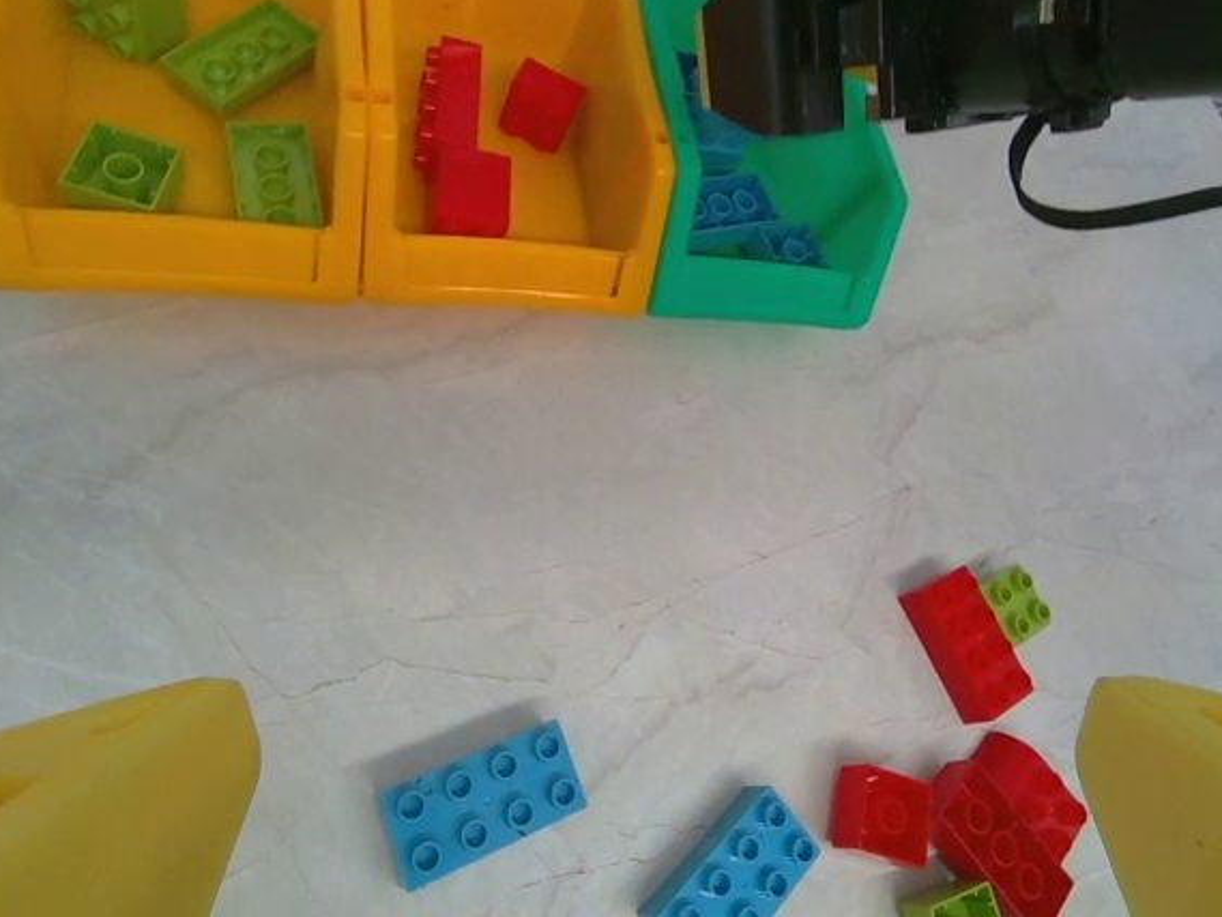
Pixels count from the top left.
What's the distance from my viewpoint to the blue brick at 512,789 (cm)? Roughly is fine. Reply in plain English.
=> Looking through the camera, the blue brick at 512,789 is about 28 cm away.
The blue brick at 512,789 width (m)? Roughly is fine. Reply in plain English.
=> The real width of the blue brick at 512,789 is roughly 0.03 m.
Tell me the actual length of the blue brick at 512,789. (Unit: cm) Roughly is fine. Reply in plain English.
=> The true length of the blue brick at 512,789, not its pixel size, is 6 cm.
